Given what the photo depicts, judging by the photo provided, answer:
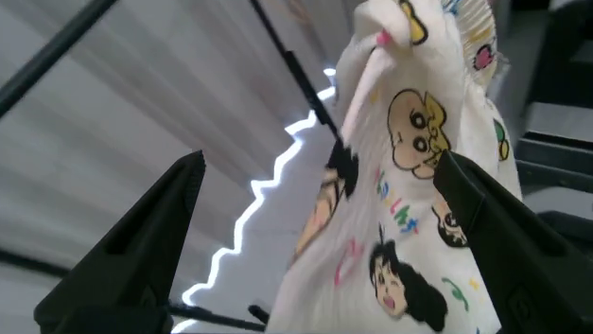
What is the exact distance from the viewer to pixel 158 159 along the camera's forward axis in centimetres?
120.2

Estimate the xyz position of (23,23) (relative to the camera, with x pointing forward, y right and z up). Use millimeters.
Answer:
(793, -711, 375)

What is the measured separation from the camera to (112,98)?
1.01m

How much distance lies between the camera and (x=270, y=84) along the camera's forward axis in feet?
5.01

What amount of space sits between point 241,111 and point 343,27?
85.5 cm

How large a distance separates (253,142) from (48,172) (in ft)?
2.77

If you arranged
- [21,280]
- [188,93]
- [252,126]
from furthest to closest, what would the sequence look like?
[252,126] > [188,93] > [21,280]

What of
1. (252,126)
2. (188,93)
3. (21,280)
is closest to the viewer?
(21,280)

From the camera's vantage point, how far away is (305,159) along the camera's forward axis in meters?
1.52

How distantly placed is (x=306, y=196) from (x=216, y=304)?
60.1cm

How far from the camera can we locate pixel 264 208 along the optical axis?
56.97 inches

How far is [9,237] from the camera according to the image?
0.89 meters

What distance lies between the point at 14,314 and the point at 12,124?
0.60 meters

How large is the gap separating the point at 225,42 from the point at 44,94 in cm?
66.6

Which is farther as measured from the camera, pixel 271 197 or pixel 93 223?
pixel 271 197

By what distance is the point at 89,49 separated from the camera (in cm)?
92.1

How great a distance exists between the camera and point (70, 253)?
1035 millimetres

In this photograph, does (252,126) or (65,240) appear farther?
(252,126)

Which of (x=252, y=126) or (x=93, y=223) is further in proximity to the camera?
(x=252, y=126)

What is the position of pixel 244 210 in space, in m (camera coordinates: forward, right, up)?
(1.481, -0.251, -0.212)

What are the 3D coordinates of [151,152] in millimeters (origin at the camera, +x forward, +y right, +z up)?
(1170, -554, 54)

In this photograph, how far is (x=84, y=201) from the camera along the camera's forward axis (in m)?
1.03

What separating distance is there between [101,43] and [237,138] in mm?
674
